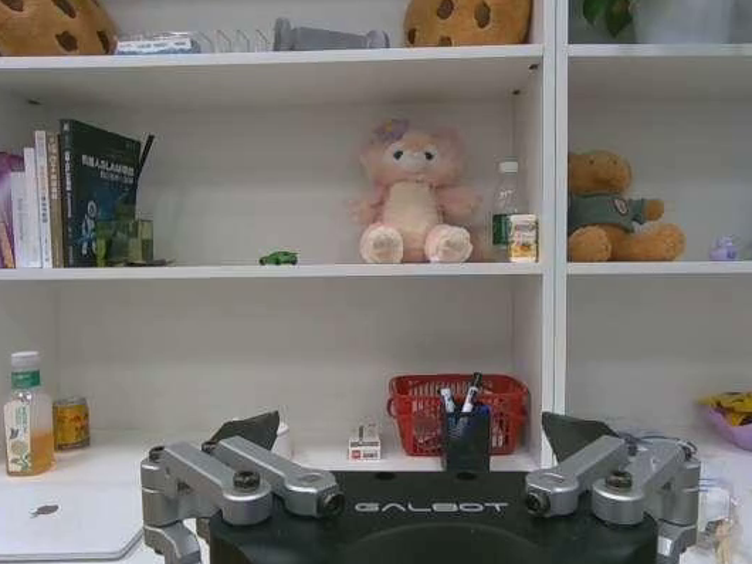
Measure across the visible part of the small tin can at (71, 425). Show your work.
Physical size: about 9.3 cm
Edges: (70, 400), (73, 449)
Apparent size = sqrt((73 - 70)^2 + (449 - 400)^2) = 49 px
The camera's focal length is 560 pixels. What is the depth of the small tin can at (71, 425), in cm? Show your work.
Distance from the camera = focal length * physical size / apparent size = 560 * 9.3 / 49 = 106.3 cm
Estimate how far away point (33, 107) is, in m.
1.099
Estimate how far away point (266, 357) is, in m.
1.167
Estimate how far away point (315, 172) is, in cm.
114.1
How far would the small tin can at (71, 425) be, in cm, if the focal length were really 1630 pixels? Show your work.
Distance from the camera = focal length * physical size / apparent size = 1630 * 9.3 / 49 = 309.4 cm
